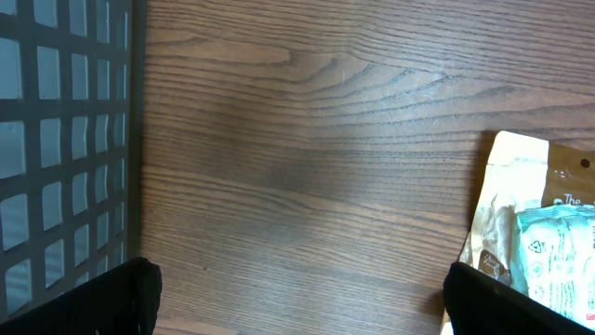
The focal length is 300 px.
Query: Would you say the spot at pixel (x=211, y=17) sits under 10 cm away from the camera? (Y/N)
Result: N
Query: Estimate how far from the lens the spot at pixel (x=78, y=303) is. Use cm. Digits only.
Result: 6.5
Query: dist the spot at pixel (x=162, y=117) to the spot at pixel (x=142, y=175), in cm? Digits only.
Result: 6.1
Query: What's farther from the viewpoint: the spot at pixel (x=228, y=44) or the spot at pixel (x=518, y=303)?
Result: spot at pixel (x=228, y=44)
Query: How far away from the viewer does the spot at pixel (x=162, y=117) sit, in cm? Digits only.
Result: 28.0
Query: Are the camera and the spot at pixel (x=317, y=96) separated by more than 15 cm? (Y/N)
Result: Y
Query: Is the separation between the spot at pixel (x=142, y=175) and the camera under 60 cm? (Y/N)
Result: Y
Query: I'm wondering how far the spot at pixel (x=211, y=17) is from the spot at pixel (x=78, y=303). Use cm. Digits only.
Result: 25.2
